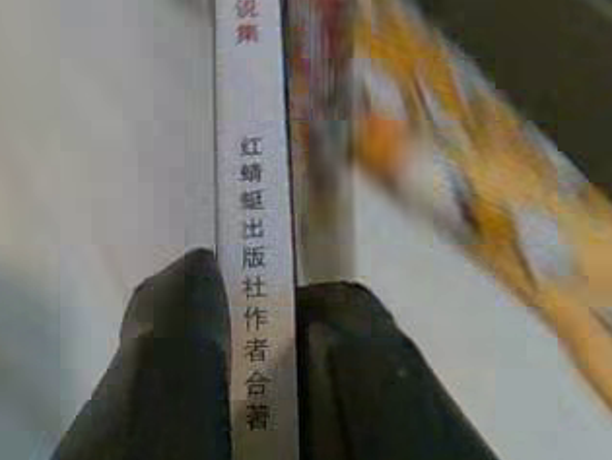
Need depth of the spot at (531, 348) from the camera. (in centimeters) 68.2
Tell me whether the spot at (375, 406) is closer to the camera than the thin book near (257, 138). yes
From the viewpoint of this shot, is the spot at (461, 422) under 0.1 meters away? yes
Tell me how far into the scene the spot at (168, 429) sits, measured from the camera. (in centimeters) 6.5
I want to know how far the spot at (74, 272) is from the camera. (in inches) 16.2
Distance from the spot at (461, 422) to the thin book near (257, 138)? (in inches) 1.7
